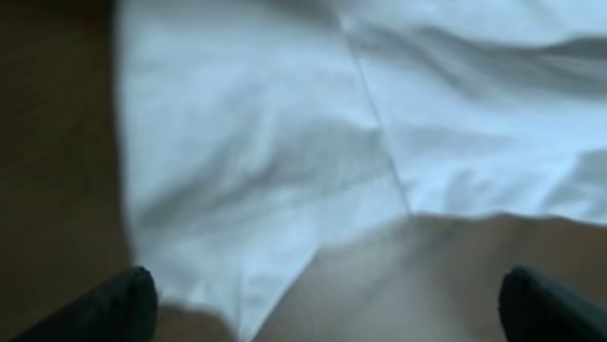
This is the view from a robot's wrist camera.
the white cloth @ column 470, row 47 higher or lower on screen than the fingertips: Higher.
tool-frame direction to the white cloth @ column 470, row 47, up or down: Up.
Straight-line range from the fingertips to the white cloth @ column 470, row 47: 0.125 meters.
